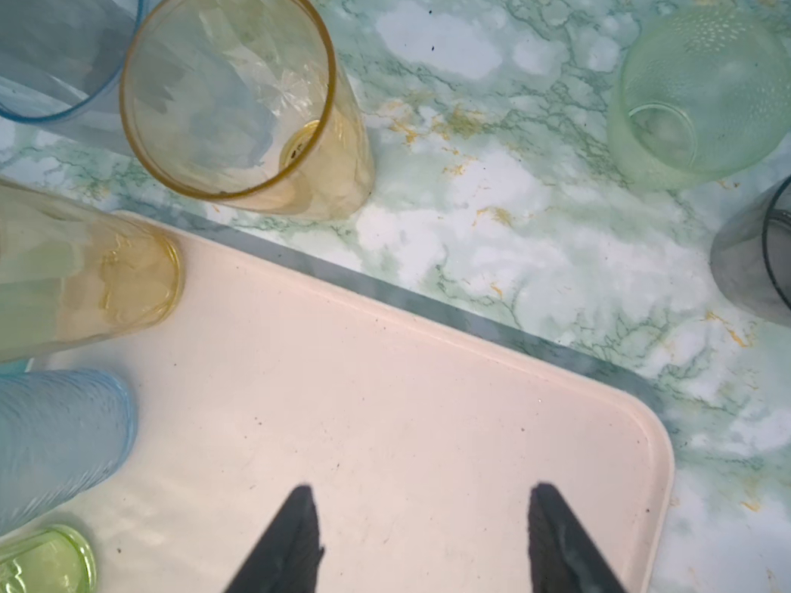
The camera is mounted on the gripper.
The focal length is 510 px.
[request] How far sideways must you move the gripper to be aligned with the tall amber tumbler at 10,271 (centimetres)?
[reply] 16 centimetres to the left
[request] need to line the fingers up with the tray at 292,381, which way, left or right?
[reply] Left
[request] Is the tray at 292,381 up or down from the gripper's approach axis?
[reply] Down
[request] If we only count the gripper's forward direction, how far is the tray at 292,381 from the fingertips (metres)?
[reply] 0.17 metres
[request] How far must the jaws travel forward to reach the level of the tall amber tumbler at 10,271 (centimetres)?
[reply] 10 centimetres
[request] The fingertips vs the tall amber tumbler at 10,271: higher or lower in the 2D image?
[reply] Lower
